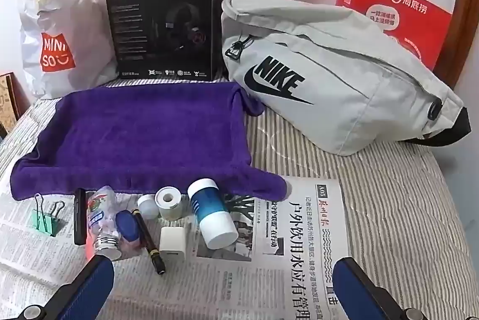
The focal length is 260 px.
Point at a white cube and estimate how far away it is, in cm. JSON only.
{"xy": [172, 241], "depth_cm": 25.6}
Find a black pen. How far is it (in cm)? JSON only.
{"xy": [149, 241], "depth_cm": 25.7}
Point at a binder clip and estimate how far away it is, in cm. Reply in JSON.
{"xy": [44, 218], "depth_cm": 27.0}
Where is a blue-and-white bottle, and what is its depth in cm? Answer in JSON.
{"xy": [212, 213], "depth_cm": 26.5}
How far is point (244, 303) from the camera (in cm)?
23.3
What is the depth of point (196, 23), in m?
0.40
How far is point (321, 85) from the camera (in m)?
0.32
